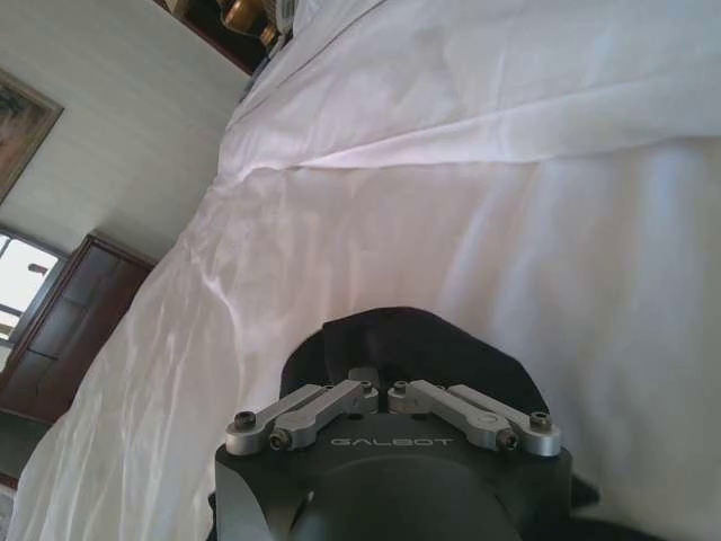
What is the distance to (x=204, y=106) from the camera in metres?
3.195

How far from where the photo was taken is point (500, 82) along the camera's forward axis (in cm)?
27.3

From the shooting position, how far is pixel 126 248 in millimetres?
3057

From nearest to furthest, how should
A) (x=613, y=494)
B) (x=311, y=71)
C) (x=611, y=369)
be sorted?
(x=613, y=494), (x=611, y=369), (x=311, y=71)

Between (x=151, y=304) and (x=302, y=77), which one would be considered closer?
(x=302, y=77)

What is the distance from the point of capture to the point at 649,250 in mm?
196

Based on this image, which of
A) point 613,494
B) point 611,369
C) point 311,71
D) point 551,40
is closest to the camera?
point 613,494

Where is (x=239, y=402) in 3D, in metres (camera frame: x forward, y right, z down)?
(0.451, -0.119, 0.132)

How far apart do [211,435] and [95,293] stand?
103.06 inches

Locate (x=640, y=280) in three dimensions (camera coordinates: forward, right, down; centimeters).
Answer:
(19.5, 12.6, 0.3)

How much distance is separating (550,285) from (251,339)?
1.157 feet

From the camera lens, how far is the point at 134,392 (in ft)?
2.527

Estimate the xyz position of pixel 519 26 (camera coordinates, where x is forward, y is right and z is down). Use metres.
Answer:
(0.269, 0.101, -0.152)

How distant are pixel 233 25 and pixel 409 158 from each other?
207.6 cm

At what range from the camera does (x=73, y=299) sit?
2.607 metres

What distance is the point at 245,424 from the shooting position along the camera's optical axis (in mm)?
126

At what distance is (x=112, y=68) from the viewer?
2.909 metres

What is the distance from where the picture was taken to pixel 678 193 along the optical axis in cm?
19.6

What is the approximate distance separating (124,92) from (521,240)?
339.8 cm

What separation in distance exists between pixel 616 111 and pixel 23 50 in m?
3.545

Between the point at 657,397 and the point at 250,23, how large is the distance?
7.715 feet

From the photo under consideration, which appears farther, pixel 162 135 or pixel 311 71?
pixel 162 135

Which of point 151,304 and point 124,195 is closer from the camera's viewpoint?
point 151,304
